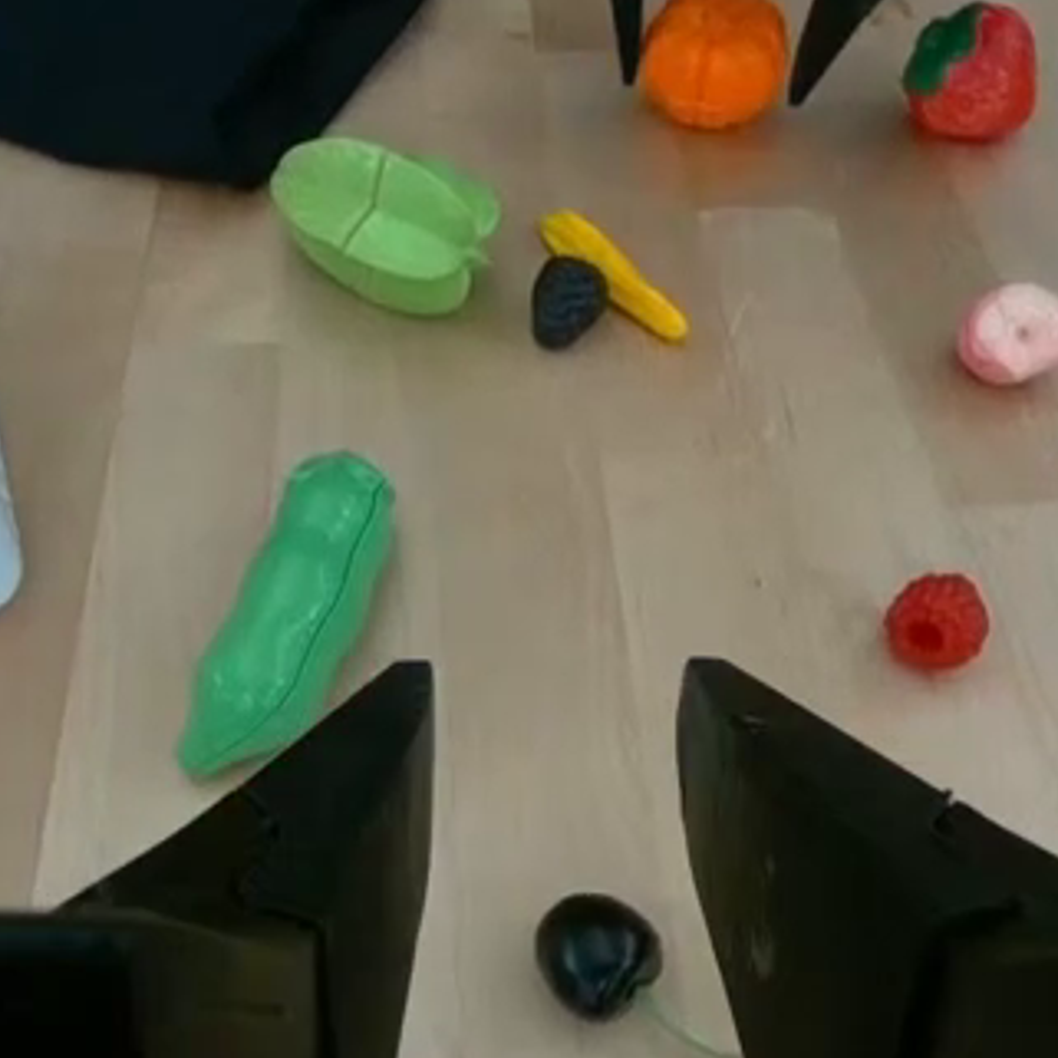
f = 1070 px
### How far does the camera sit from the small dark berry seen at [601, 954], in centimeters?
The small dark berry seen at [601, 954] sits 20.8cm from the camera.

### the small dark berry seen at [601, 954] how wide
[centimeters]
Width-wise, the small dark berry seen at [601, 954] comes in at 2.3cm.

